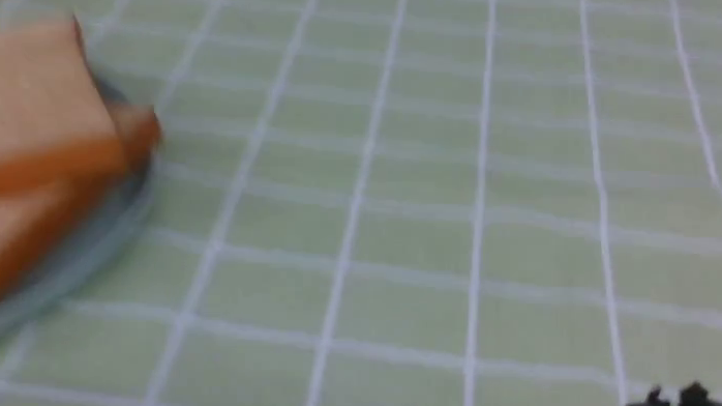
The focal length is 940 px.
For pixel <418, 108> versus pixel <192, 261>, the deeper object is pixel <418, 108>.
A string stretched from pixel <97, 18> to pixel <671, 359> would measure 31 centimeters.
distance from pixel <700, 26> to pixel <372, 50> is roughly 17 centimeters
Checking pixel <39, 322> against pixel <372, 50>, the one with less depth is pixel <39, 322>.
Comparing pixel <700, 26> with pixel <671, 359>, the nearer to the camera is pixel <671, 359>.
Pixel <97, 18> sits 47 centimeters from the camera.
